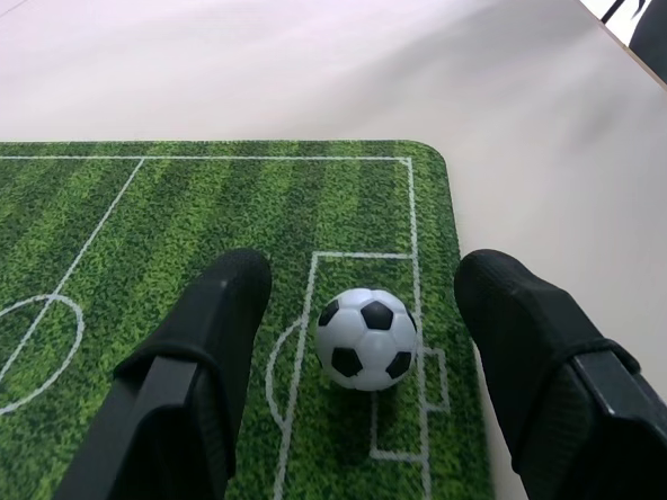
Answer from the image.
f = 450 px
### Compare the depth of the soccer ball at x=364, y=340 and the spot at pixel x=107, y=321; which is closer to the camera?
Should be the soccer ball at x=364, y=340.

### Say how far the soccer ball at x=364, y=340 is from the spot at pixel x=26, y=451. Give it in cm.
Around 8.2 cm, point to point.

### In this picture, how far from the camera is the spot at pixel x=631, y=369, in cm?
6.2 cm from the camera.

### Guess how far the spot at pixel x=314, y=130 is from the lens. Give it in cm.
I'd estimate 19.4 cm.

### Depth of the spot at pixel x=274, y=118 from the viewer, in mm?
Around 204 mm.

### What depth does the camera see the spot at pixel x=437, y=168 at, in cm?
Estimated at 16.6 cm.

